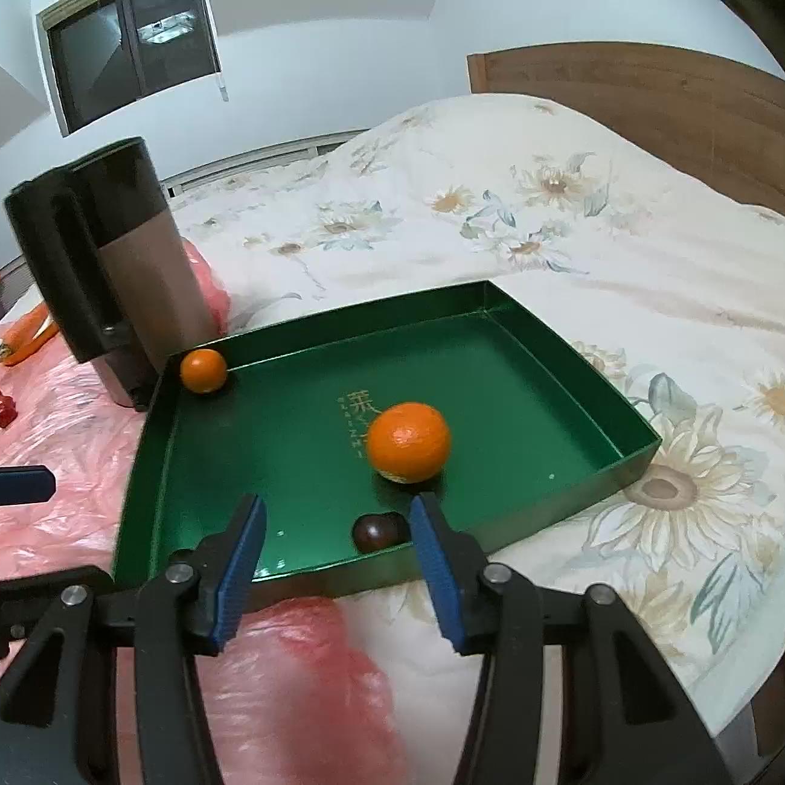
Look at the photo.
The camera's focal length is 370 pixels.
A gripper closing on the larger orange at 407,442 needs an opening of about 4.3 centimetres.
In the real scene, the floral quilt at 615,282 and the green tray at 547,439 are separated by 25.7 centimetres, point to point.
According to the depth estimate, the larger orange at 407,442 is 18.0 centimetres from the camera.
